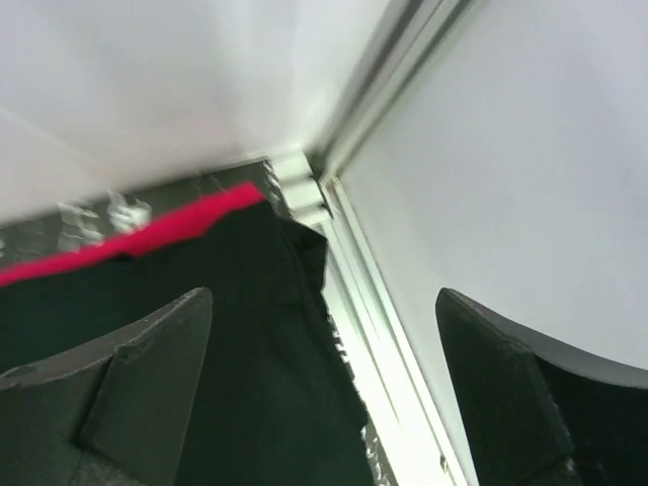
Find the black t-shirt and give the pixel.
column 253, row 334
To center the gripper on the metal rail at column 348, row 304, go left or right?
right
